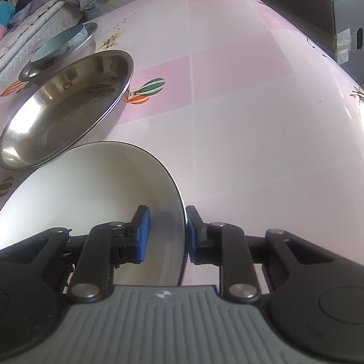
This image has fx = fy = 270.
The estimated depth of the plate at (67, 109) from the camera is 0.322 meters.
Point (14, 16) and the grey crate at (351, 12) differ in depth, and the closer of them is the grey crate at (351, 12).
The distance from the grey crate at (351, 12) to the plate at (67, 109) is 0.767 meters.
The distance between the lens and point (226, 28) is 0.309 meters.
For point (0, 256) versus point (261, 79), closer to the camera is point (0, 256).
